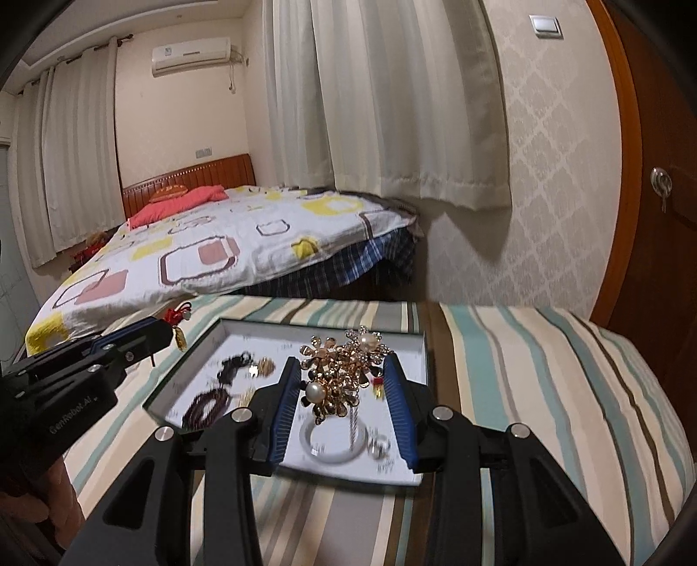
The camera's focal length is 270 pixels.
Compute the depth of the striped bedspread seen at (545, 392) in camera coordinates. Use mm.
around 254 millimeters

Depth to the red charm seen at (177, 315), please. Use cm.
around 15.2 centimeters

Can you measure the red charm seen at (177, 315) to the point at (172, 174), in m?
around 2.692 meters

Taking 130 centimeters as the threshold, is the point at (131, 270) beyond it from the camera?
no

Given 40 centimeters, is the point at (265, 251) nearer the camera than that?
no

